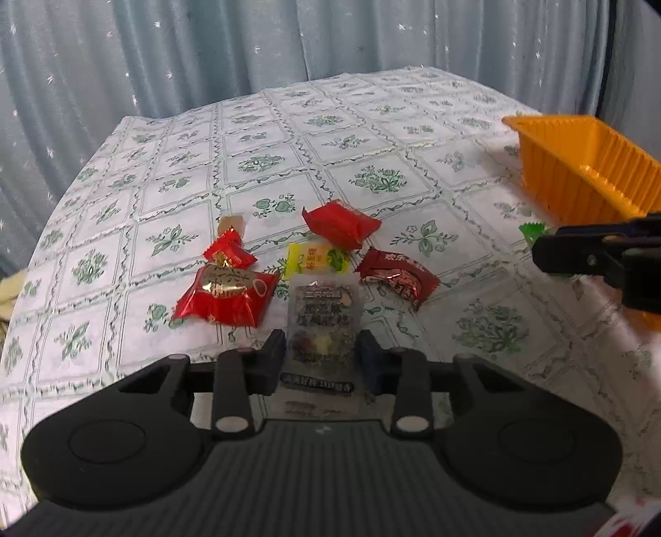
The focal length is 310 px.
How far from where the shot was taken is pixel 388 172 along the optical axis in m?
0.298

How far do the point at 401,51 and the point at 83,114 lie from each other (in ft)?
2.598

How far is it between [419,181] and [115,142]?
556 mm

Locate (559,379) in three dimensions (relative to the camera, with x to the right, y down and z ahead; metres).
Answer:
(0.145, 0.073, 0.137)

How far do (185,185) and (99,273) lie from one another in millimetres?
139

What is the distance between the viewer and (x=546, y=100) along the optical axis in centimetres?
87.5

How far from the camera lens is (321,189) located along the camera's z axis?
0.939 feet

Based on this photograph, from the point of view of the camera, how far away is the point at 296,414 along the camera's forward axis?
0.148 m

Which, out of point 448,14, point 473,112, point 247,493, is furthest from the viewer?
point 448,14

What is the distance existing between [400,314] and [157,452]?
16.4cm

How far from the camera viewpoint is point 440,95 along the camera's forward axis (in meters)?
0.465

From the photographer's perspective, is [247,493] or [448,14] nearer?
[247,493]

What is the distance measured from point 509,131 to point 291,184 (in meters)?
0.323

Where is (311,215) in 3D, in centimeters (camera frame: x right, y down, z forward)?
(-0.7, -3.2, 21.3)

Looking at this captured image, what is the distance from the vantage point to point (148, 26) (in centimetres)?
43.6

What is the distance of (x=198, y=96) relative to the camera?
616mm

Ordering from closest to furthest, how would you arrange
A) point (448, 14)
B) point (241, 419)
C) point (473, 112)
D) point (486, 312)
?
1. point (241, 419)
2. point (486, 312)
3. point (473, 112)
4. point (448, 14)

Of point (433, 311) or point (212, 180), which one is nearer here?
point (433, 311)

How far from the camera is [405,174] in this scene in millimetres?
292

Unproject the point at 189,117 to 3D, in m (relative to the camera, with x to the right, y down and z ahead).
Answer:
(-0.263, -0.284, 0.524)

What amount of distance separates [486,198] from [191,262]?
27.1cm

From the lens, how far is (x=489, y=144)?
32.8cm

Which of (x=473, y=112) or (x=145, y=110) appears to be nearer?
(x=473, y=112)
